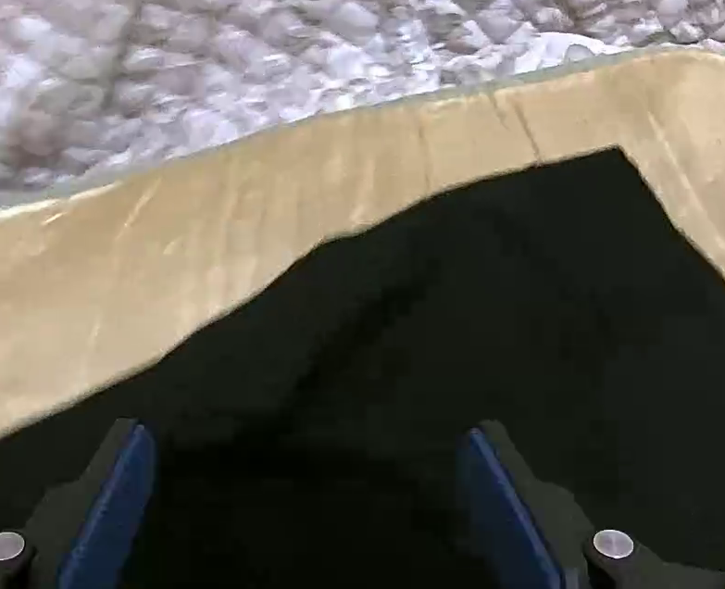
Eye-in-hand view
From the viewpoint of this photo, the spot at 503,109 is 30.9 cm away.
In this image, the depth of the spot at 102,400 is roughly 23.6 cm.
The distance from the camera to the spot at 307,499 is 18.7 cm.
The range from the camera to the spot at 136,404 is 22.7 cm.
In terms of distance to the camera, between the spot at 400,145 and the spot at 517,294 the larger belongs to the spot at 400,145.
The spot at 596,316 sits 21.1 cm from the camera.
